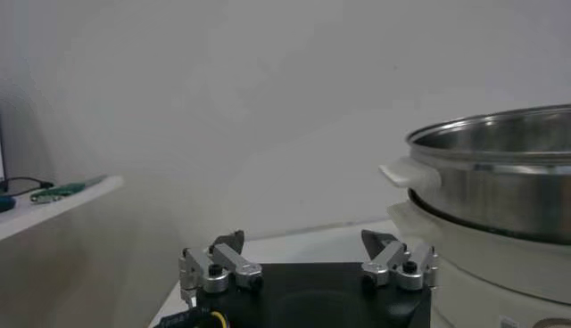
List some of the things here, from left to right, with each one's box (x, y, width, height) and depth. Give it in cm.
1. white shelf: [0, 176, 124, 64]; 37.8 cm
2. black cable: [0, 176, 54, 21]; 59.7 cm
3. white shelf: [148, 219, 252, 109]; 59.4 cm
4. stainless steel steamer pot: [380, 104, 191, 140]; 23.4 cm
5. white electric cooker: [388, 201, 183, 127]; 27.7 cm

